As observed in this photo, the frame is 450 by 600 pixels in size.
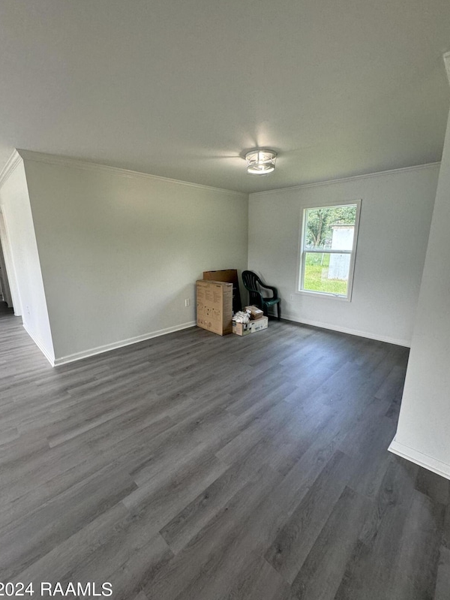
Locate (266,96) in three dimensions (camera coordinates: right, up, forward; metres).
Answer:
(0.27, 1.34, 1.67)

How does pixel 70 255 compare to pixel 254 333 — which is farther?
pixel 254 333

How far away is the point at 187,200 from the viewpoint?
4153 millimetres

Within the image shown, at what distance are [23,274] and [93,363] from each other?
6.45 feet

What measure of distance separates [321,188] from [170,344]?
3.43m

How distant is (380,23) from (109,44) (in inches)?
48.4

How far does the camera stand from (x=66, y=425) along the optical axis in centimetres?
208

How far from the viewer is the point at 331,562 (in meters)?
1.20

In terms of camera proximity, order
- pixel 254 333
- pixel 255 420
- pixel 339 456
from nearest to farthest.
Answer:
1. pixel 339 456
2. pixel 255 420
3. pixel 254 333

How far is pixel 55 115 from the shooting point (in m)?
1.84

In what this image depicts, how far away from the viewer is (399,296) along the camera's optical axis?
3.63 meters

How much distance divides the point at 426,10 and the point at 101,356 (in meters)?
3.88

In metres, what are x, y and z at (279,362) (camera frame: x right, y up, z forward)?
(0.67, -0.77, 3.17)

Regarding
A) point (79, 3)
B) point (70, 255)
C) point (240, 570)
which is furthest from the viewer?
point (70, 255)

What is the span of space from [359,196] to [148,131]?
10.2 feet

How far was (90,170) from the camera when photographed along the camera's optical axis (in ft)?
10.00

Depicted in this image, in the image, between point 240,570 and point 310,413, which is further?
point 310,413

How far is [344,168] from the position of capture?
3.33 metres

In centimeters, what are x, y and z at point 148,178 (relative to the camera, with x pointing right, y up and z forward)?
(-109, 174, 360)

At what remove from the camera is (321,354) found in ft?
11.1

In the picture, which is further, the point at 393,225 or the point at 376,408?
the point at 393,225

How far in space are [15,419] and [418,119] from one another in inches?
162

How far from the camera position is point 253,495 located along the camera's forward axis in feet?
4.99
